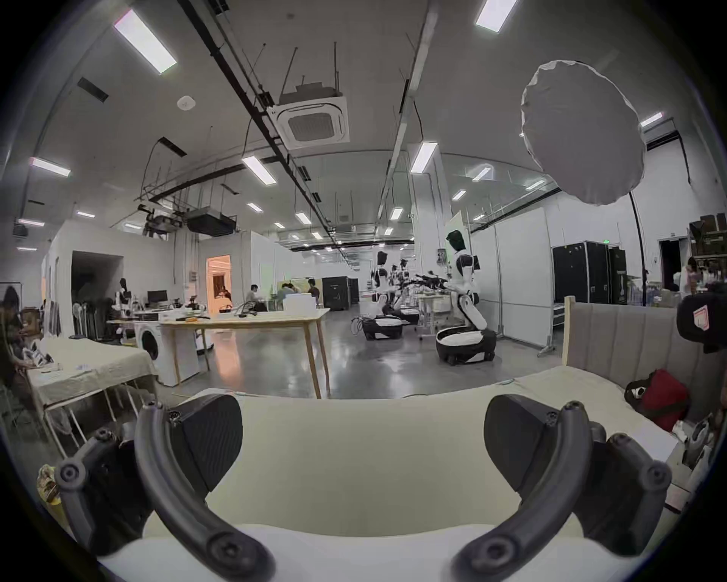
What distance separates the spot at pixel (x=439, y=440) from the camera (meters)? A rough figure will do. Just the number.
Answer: 0.55
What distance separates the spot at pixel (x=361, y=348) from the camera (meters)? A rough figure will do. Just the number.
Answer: 3.33
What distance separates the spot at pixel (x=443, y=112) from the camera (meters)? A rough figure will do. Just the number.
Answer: 3.79
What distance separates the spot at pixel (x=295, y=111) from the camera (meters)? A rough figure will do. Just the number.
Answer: 2.04
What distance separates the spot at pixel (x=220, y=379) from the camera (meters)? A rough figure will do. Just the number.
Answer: 2.06
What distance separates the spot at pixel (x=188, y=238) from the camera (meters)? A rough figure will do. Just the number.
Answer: 5.75
